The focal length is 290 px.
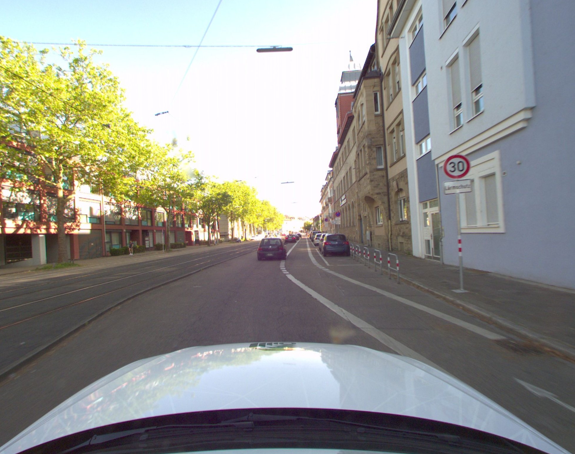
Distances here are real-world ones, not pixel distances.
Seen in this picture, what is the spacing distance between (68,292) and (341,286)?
7.95 meters

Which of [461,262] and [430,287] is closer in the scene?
[430,287]

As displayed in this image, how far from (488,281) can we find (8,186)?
101 feet

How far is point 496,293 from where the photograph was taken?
6.44m

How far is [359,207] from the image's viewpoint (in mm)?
30274

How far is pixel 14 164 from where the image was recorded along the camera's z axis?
18490 millimetres

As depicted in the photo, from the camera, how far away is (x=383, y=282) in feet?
28.6

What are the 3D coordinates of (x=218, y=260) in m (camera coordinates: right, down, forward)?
(-4.01, 1.93, 16.18)

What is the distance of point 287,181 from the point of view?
117ft

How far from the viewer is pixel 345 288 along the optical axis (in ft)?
26.0

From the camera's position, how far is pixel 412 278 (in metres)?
8.90

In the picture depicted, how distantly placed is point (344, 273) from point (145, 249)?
33.7 m

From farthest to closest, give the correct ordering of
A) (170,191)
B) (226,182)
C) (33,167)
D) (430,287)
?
(226,182) > (170,191) > (33,167) > (430,287)

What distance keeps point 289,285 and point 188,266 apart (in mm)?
7272

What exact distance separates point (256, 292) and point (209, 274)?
4.32 metres

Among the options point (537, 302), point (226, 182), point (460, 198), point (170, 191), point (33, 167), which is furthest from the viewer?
point (226, 182)

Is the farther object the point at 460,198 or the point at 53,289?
the point at 460,198

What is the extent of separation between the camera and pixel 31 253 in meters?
23.8

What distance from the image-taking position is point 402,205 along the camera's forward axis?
57.7 feet

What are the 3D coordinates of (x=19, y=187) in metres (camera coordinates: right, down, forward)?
(-18.04, -2.60, 18.19)

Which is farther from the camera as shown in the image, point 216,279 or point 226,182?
point 226,182

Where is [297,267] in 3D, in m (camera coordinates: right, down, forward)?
(0.44, 1.79, 12.80)

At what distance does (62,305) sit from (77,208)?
27.6 metres
